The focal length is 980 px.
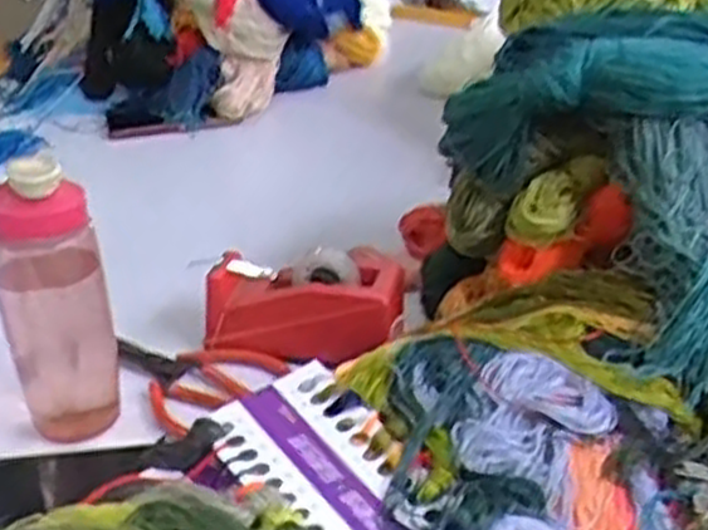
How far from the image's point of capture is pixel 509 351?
603 millimetres

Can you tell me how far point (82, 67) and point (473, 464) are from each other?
0.975 m

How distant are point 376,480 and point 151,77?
33.41 inches

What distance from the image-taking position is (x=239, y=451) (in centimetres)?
55.5

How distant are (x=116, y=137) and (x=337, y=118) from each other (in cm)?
30.0

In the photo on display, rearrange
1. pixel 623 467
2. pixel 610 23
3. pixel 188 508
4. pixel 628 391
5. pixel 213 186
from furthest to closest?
pixel 213 186, pixel 610 23, pixel 628 391, pixel 623 467, pixel 188 508

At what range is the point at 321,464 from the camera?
54.2cm

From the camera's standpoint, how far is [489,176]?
714 millimetres

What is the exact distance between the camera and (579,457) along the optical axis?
54.5 centimetres

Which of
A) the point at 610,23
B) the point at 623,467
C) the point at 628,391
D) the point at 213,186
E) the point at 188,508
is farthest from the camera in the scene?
the point at 213,186

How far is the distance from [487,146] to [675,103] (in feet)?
0.439

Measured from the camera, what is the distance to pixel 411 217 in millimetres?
904

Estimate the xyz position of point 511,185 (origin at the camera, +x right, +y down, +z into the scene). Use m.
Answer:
(0.114, -0.058, 0.711)

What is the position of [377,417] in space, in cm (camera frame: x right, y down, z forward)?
(1.4, 8.8, 56.6)

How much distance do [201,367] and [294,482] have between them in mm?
244

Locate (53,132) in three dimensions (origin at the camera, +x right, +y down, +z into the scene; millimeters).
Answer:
(-382, -168, 1244)

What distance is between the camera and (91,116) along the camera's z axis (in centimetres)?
125.5

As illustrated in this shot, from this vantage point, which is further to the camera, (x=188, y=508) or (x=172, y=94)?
(x=172, y=94)

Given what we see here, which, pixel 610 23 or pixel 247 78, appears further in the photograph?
pixel 247 78

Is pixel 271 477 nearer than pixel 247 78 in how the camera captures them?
Yes

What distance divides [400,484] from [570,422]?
0.107 m

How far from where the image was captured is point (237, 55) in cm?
122.0

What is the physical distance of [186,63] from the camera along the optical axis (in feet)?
4.010
